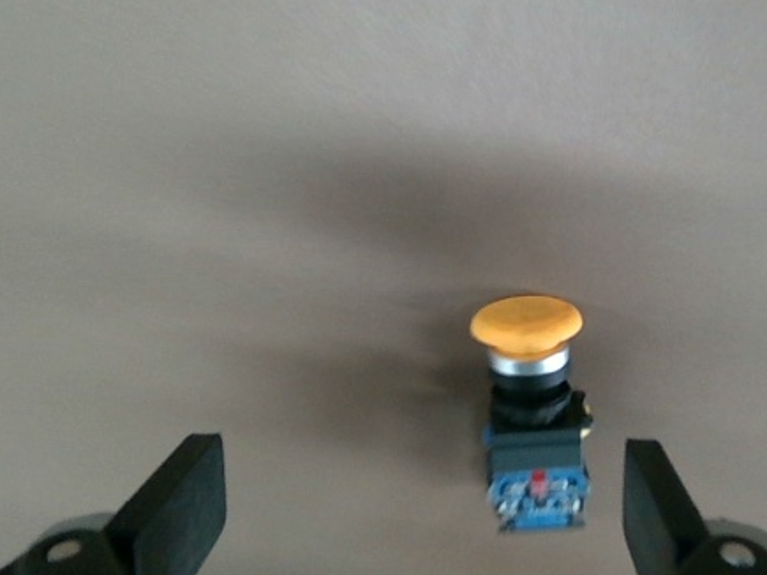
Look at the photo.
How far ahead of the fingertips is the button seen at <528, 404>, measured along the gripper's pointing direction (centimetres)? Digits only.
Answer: 7.4
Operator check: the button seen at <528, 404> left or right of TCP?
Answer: right
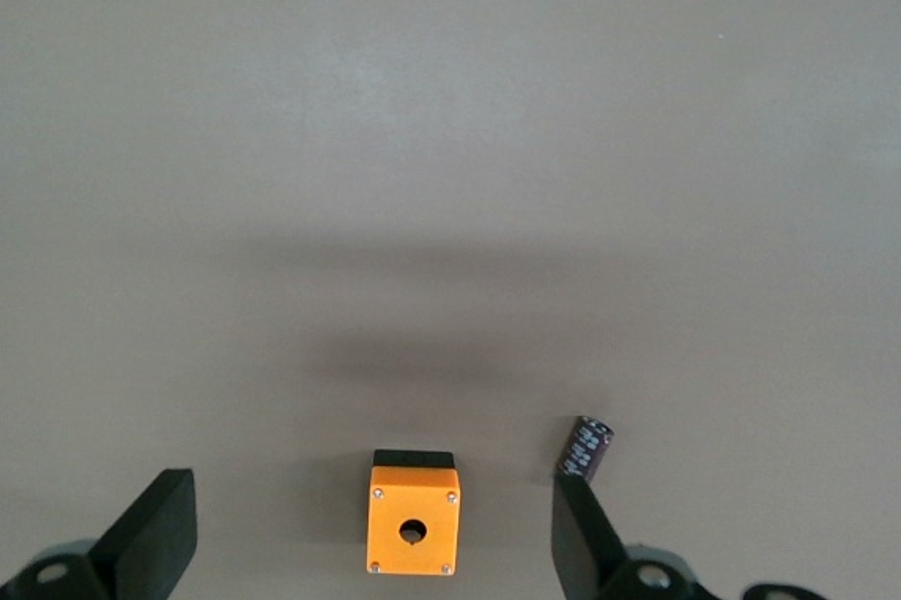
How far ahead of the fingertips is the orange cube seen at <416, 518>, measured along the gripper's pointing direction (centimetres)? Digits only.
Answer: 30.3
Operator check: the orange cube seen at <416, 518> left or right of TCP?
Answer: right
